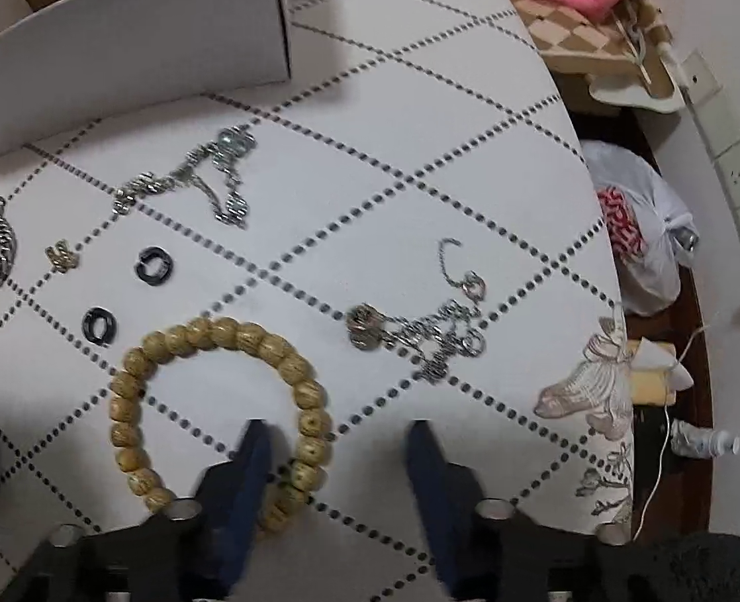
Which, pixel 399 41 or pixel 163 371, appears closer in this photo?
pixel 163 371

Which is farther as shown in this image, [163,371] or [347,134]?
[347,134]

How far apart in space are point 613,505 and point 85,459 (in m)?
0.20

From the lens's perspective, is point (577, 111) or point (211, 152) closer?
point (211, 152)

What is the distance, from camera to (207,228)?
13.7 cm

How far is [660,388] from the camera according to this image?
50.4 centimetres

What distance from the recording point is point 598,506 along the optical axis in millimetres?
124

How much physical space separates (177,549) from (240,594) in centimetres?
7.2

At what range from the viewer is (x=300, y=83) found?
0.506ft

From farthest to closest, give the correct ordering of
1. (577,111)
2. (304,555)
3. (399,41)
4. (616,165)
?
(577,111), (616,165), (399,41), (304,555)

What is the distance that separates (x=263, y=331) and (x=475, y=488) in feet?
0.26

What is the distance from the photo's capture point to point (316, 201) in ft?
0.47

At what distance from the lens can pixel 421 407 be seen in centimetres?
12.9

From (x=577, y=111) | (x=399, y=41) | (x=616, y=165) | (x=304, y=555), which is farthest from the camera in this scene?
(x=577, y=111)

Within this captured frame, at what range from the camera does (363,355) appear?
0.13 meters

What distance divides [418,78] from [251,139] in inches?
3.02

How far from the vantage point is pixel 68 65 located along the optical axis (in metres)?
0.11

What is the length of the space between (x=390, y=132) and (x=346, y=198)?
0.04 m

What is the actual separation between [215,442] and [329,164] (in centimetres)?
10.6

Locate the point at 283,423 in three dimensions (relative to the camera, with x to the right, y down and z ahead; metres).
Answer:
(-0.027, 0.039, 0.124)

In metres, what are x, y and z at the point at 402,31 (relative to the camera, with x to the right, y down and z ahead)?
(0.018, -0.130, 0.166)

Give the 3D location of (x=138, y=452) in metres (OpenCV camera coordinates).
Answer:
(-0.078, 0.051, 0.116)

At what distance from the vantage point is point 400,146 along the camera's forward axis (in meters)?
0.15
